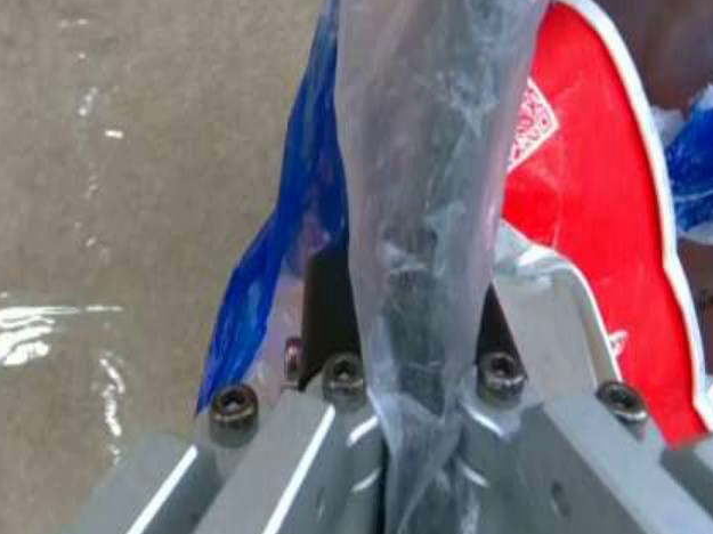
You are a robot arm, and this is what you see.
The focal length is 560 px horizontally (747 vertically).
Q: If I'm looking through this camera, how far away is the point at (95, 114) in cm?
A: 42.7 cm.
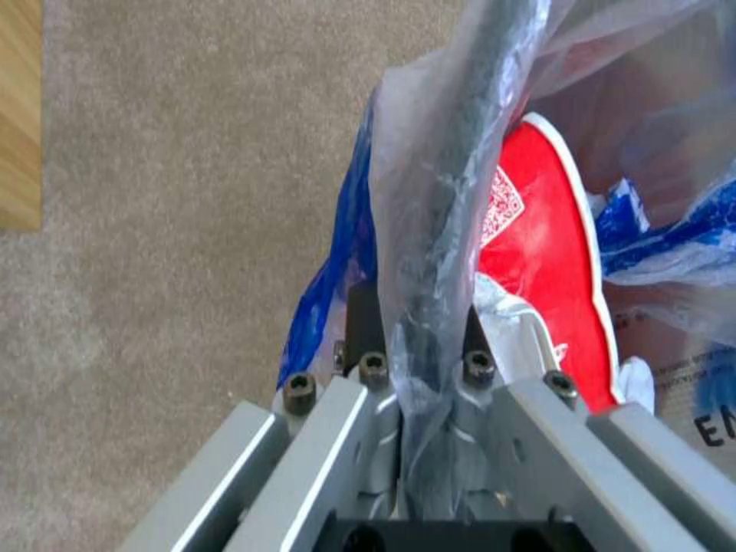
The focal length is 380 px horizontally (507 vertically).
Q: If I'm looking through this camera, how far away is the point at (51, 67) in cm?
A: 45.8 cm.
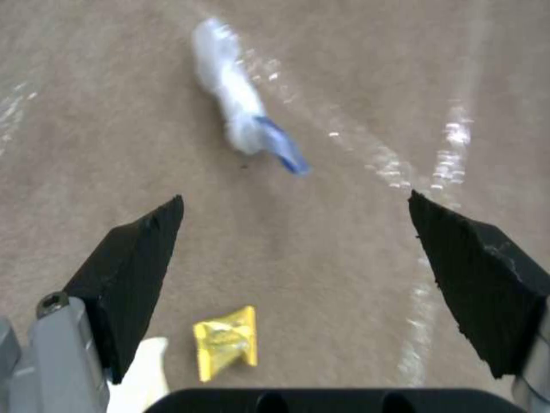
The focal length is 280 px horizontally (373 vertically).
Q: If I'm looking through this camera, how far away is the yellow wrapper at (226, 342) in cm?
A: 34.8 cm.
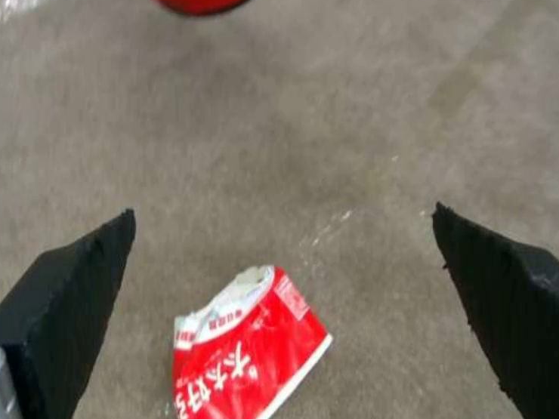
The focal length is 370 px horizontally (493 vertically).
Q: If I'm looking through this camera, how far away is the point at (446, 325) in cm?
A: 40.0 cm.
